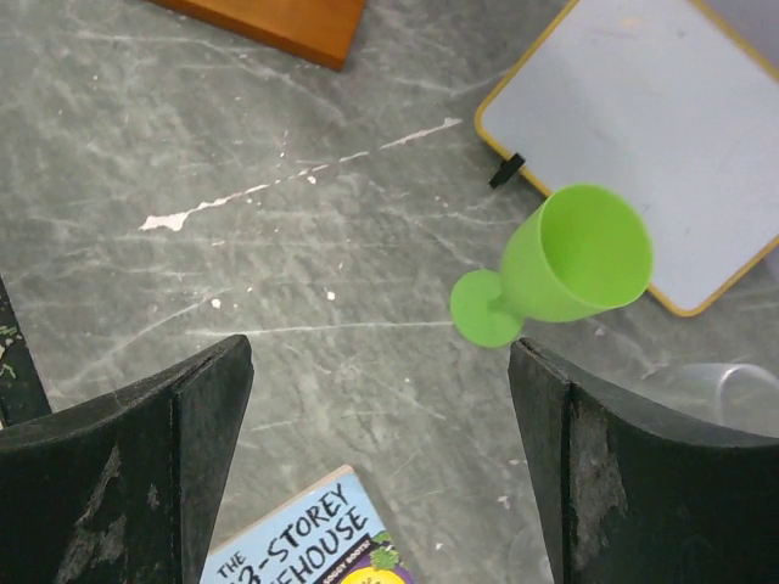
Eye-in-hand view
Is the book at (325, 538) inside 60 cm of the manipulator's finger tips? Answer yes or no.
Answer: yes
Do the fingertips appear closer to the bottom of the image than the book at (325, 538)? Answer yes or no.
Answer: no
